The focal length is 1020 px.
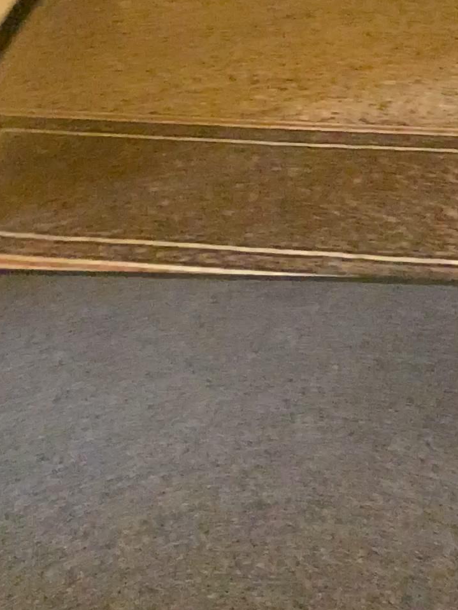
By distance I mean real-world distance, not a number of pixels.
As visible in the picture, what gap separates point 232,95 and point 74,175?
58 centimetres

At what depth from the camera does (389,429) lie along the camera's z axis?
1.93 m

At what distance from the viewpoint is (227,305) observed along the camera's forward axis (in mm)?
2229

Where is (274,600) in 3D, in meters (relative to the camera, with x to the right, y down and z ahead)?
(0.07, 0.46, 1.67)

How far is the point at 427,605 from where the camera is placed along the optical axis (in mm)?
1641

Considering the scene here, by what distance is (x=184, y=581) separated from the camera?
1707mm

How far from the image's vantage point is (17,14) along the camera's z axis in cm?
349

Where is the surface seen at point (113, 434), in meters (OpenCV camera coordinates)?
(-0.22, 0.24, 1.96)

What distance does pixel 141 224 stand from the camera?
249cm

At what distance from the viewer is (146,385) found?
2.05 meters

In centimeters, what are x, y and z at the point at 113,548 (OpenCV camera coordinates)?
(-19, 40, 176)

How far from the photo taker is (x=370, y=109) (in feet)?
9.40

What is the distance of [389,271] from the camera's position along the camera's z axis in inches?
90.1
